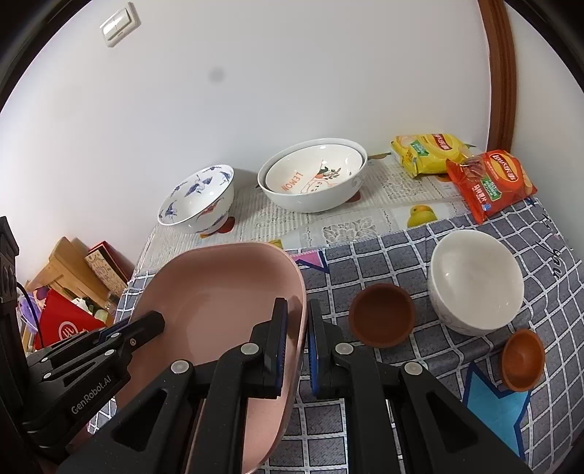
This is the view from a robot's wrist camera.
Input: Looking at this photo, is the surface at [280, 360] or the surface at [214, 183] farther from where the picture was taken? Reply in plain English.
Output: the surface at [214, 183]
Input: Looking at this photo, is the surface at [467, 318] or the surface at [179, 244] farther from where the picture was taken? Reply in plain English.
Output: the surface at [179, 244]
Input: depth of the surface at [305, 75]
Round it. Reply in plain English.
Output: I'd say 34 cm.
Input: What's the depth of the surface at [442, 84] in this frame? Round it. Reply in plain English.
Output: I'd say 32 cm.
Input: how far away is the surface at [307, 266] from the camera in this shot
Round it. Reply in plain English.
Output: About 31 cm.
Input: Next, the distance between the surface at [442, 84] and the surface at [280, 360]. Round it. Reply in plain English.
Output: That's roughly 59 cm.
